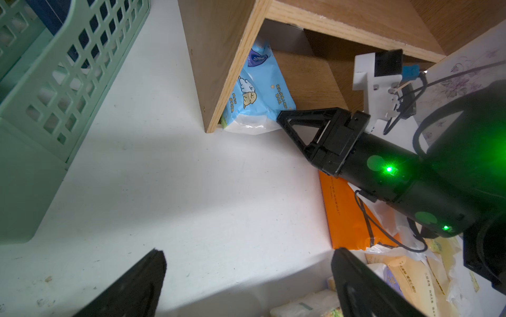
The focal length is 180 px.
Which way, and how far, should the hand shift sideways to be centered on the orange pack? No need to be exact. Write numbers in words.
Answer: right fourteen centimetres
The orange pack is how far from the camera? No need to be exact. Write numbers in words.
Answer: twenty-five centimetres
